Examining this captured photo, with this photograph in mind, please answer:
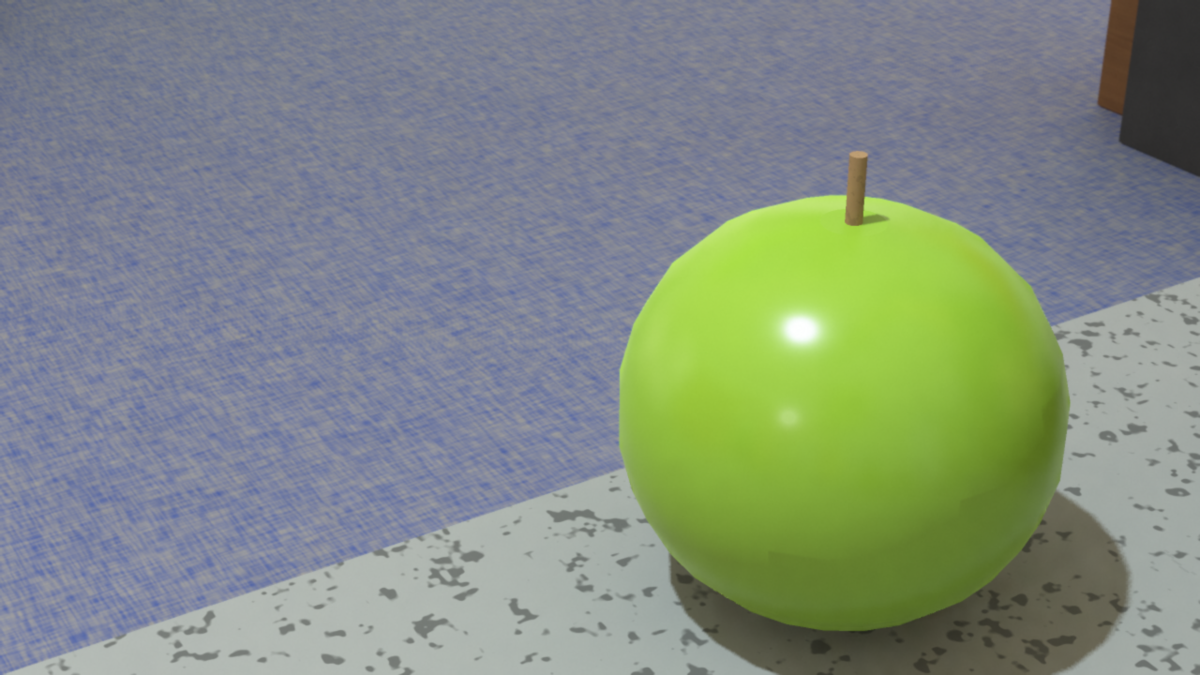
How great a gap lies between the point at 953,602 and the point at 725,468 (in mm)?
41

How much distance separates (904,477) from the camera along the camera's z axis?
24.3 cm

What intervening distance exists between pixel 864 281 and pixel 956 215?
6.523 ft

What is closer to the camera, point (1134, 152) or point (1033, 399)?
point (1033, 399)

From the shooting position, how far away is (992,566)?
25.8 centimetres

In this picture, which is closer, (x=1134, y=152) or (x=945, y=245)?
(x=945, y=245)

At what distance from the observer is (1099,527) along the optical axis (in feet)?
0.989

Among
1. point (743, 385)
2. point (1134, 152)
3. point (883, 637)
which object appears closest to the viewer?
point (743, 385)

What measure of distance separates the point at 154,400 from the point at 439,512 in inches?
13.71

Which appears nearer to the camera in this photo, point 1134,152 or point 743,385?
point 743,385

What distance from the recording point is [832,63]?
2.664m

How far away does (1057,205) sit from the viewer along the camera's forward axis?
2.220 metres

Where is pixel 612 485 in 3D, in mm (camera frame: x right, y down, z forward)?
(2, 25, 312)

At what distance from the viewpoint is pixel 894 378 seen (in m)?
0.242

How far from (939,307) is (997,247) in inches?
75.29

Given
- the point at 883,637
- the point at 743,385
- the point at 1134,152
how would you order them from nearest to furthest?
the point at 743,385
the point at 883,637
the point at 1134,152

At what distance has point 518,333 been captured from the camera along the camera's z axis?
75.81 inches

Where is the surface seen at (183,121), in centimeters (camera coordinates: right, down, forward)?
(-54.7, -28.4, 245.3)

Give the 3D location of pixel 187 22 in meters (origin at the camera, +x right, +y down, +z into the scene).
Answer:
(-0.623, -0.476, 2.818)

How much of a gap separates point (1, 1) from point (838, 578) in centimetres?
287.6

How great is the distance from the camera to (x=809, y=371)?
24.4 cm

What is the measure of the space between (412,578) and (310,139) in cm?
215.9

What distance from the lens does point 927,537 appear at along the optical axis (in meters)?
0.247
